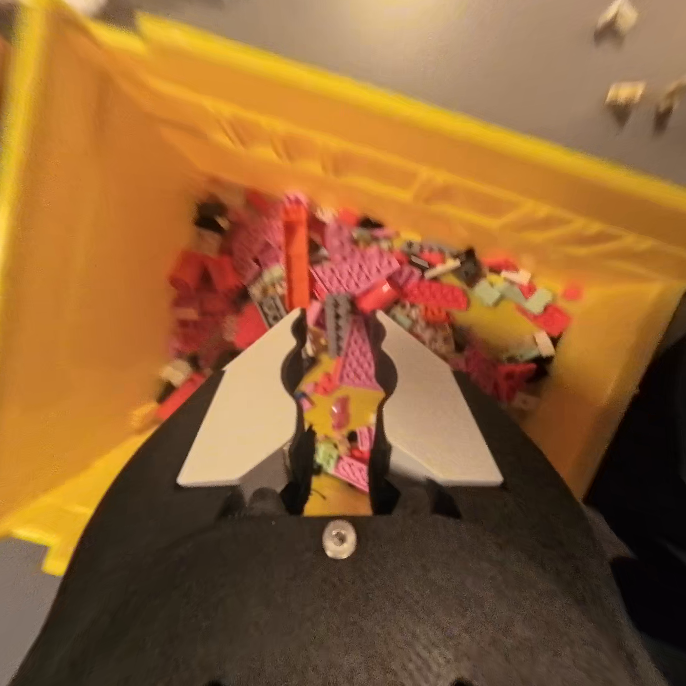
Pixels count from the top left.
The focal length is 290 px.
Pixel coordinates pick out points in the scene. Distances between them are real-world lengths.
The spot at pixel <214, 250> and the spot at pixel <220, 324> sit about 50 mm from each other.
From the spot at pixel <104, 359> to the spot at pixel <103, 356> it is 3 mm.
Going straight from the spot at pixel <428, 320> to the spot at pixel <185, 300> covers 163 mm.
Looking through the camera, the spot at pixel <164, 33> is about 92 mm away.
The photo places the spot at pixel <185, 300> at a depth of 191 mm.
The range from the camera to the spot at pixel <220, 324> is 203 mm.
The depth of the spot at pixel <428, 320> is 196 mm.
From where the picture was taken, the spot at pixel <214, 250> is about 195 mm away.
